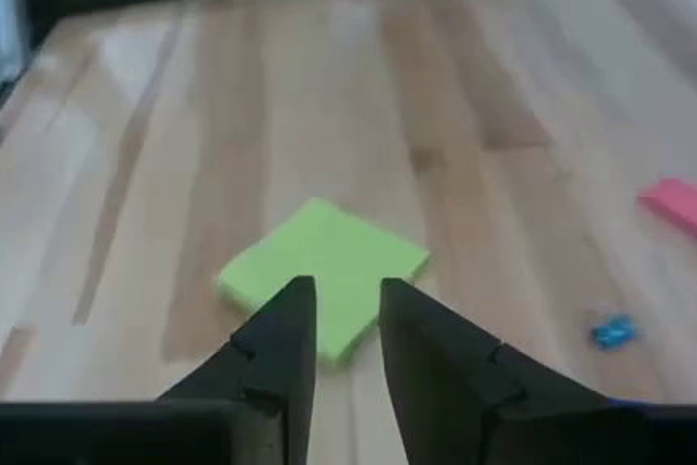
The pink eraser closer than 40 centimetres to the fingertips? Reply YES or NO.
YES.
